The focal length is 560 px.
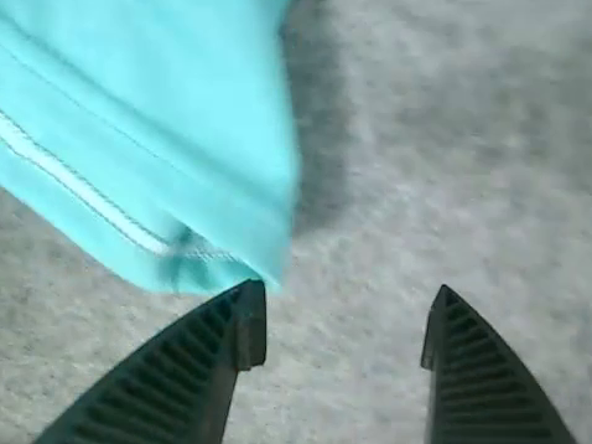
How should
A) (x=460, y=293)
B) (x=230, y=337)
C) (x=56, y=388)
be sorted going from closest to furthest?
(x=230, y=337), (x=460, y=293), (x=56, y=388)

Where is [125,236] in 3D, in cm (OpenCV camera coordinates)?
(-4.9, 0.4, 16.1)

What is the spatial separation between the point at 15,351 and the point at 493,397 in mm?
198

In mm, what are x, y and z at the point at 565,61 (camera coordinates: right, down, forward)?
(76, -45, 157)

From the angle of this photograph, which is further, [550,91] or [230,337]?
[550,91]

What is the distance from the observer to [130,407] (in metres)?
0.092

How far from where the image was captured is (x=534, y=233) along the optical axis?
0.184 m

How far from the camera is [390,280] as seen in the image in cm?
19.7

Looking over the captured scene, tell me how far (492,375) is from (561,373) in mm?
137

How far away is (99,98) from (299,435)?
0.541ft

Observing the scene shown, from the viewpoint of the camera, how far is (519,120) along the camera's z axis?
16.6cm

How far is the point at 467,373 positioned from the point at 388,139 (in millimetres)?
90

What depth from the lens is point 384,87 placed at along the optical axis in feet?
0.537

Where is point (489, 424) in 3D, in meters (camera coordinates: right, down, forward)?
(0.030, 0.031, 0.086)

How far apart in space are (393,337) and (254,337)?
100 mm

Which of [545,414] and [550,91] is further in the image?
[550,91]

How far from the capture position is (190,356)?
0.348 feet

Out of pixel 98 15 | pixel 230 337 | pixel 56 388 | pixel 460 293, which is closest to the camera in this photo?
pixel 230 337

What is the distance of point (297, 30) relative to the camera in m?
0.157

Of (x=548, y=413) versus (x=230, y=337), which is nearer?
(x=548, y=413)

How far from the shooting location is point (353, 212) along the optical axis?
0.607 ft

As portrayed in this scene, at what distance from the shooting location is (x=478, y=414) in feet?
0.292

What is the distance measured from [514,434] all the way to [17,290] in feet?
0.612
